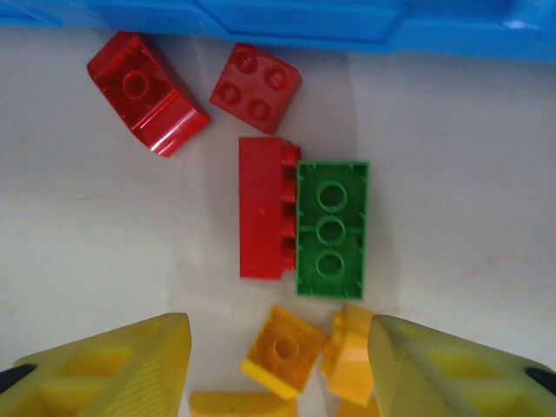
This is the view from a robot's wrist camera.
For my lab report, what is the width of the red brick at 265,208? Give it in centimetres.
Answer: 2.5 centimetres.
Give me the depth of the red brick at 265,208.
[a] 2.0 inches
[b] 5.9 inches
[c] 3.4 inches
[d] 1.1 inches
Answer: [b] 5.9 inches
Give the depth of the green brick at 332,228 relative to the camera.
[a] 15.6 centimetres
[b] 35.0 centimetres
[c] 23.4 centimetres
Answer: [a] 15.6 centimetres
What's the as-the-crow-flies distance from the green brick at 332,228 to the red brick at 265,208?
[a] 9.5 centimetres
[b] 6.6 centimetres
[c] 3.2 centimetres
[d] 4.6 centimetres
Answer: [c] 3.2 centimetres
